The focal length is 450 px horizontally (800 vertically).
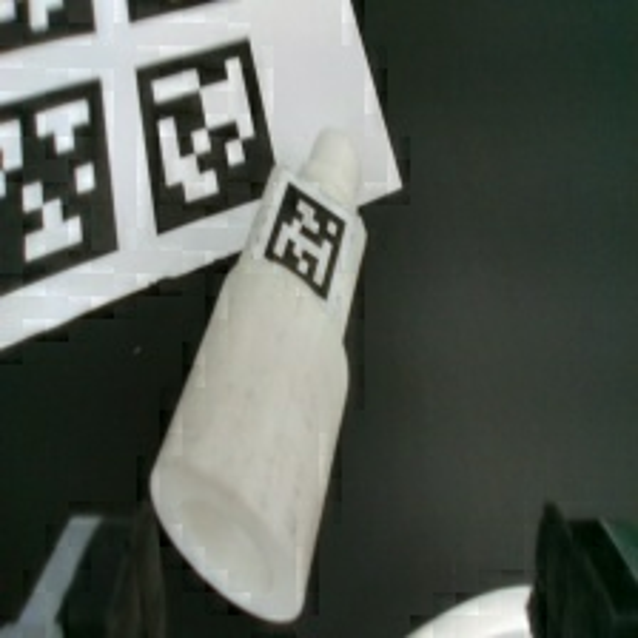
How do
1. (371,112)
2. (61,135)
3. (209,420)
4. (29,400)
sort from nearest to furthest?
(209,420)
(29,400)
(61,135)
(371,112)

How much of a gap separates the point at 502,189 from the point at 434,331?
0.175ft

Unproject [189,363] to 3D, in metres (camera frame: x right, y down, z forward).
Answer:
(-0.046, 0.010, 0.155)

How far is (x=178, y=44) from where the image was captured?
190 millimetres

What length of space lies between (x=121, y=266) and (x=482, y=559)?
138mm

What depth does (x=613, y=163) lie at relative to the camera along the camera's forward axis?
206 mm

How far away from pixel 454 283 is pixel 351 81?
0.067 metres

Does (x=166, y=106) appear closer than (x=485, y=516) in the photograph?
No

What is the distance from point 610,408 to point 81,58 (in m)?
0.223

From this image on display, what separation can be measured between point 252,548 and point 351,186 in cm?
7.9

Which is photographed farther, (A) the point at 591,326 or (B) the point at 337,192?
(A) the point at 591,326

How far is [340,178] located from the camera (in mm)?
152

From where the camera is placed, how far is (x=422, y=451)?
15.9 cm

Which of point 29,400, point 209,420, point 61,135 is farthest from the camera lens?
point 61,135

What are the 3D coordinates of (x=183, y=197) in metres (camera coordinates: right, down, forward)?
(-0.053, -0.025, 0.172)

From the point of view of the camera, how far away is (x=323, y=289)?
0.415ft

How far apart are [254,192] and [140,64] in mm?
57

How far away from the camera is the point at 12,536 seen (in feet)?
0.440

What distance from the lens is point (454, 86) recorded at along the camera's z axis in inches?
8.10

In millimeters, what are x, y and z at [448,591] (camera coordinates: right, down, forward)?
(41, 51, 148)

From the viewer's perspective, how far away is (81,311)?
6.10 inches

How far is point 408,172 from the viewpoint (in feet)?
0.623

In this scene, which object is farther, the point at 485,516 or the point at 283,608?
the point at 485,516
